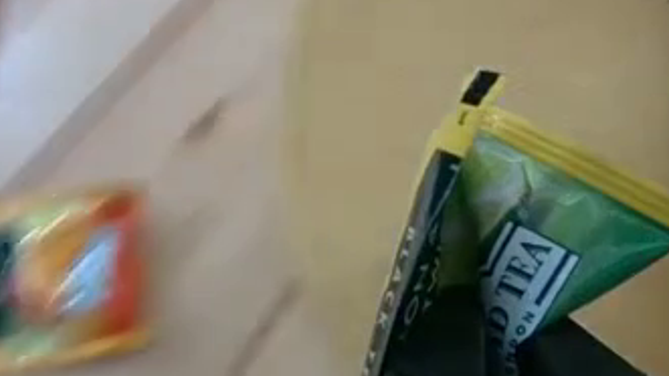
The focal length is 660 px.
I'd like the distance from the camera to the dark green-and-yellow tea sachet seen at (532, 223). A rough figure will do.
9 cm

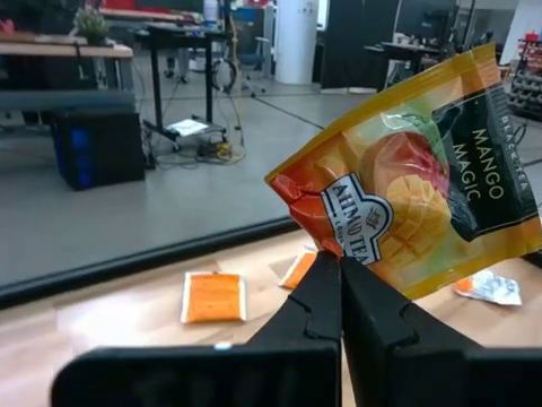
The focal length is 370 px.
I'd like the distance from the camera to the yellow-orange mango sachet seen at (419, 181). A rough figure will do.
11 cm

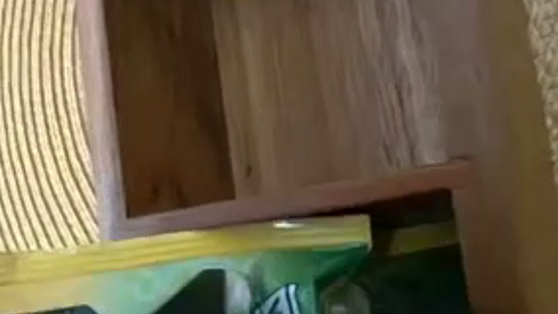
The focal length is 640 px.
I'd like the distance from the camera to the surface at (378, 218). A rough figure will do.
11 cm

